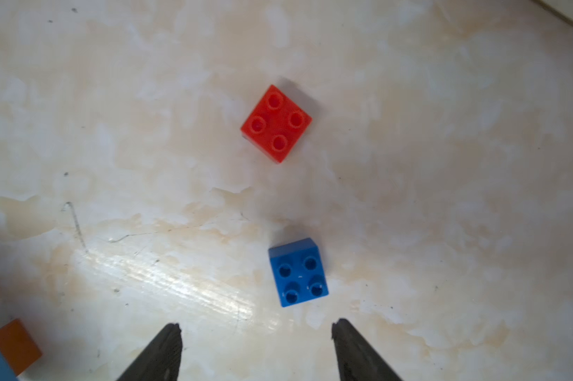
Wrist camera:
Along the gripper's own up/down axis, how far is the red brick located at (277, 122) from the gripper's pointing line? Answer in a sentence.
I'd say 6.5 centimeters up.
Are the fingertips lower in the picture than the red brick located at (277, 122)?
Yes.
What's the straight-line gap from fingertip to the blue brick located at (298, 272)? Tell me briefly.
Roughly 6.2 centimeters.
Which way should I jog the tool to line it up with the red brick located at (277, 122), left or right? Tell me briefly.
Right, that's it.
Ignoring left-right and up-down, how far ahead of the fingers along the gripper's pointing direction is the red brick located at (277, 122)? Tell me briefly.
8.7 centimeters along the approach axis.
